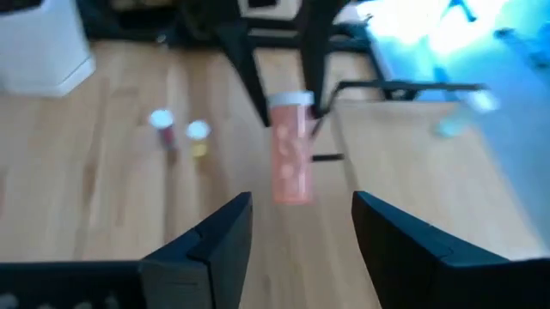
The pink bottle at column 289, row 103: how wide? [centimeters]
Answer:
1.8
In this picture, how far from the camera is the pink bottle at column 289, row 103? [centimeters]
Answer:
12.9
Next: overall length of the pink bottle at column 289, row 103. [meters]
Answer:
0.054
